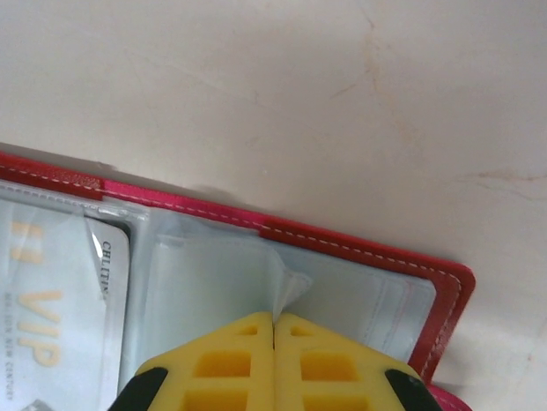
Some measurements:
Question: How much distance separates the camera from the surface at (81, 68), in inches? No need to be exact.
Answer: about 3 in

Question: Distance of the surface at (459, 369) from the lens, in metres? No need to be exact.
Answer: about 0.10 m

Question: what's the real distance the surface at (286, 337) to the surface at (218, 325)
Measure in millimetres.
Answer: about 30 mm

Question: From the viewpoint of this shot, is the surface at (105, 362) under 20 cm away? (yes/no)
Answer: yes

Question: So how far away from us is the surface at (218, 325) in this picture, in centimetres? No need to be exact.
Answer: about 10 cm

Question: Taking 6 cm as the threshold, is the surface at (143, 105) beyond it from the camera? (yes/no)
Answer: yes

